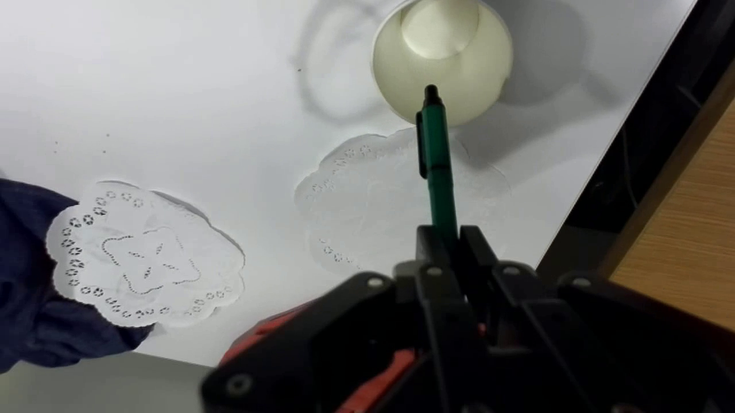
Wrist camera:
> Looking at this photo, what's the depth of the slim green plastic-looking pen at (438, 155)? Measure in centimeters.
17.7 cm
> Tell me whether the surface at (215, 378) is closer to the camera than the surface at (617, 114).
Yes
> Give me the depth of the surface at (385, 246). Measure in centimeters.
52.2 cm
